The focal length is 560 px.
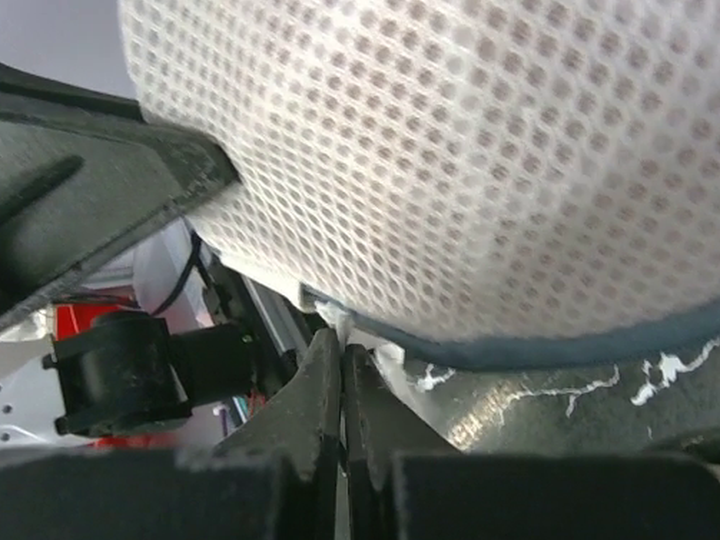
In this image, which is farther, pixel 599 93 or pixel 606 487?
pixel 599 93

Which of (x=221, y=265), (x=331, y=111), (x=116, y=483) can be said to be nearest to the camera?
(x=116, y=483)

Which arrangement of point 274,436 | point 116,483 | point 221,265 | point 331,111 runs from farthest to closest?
point 221,265 > point 331,111 > point 274,436 > point 116,483

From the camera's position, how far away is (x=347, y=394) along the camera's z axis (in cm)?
10.5

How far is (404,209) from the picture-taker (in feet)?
0.34

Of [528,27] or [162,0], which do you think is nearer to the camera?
[528,27]

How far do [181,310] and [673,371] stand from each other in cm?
52.3

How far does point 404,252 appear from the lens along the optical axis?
0.11 m

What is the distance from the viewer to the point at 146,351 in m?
0.40

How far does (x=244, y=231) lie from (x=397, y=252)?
1.75 inches

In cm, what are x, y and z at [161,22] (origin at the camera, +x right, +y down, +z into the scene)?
(-4.1, -5.1, 11.5)

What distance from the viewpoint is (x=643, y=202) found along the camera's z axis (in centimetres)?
9.6

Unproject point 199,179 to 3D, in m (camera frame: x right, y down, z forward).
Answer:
(-0.037, -0.021, 0.127)

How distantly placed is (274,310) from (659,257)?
370 mm

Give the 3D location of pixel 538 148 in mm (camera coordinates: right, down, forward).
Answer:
(29, -20, 93)

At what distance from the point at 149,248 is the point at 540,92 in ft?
2.16

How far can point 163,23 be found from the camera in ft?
0.37

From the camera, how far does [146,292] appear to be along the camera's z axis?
71.4 centimetres

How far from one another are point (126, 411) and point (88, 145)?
29.4cm

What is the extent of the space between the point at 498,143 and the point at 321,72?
0.03 meters

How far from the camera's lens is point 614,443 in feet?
0.74

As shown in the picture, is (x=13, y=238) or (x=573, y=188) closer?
(x=573, y=188)

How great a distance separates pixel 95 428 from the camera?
37.5 centimetres
